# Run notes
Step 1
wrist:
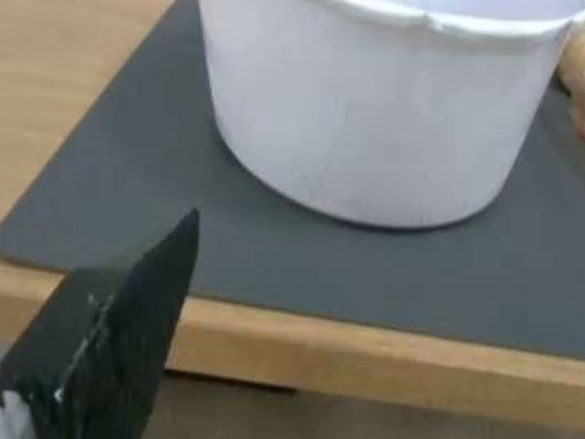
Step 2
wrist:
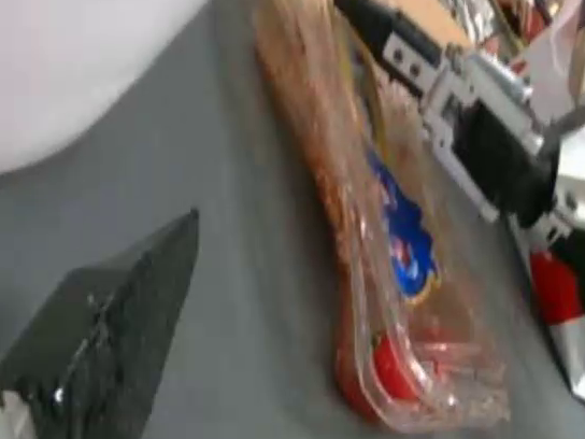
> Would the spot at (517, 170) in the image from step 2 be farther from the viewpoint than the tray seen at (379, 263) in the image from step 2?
Yes.
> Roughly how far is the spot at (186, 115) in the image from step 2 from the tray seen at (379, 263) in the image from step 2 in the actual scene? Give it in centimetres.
About 9.6 cm.
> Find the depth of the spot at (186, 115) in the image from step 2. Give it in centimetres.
About 23.1 cm.
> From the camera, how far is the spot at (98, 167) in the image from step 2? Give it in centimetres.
About 18.5 cm.
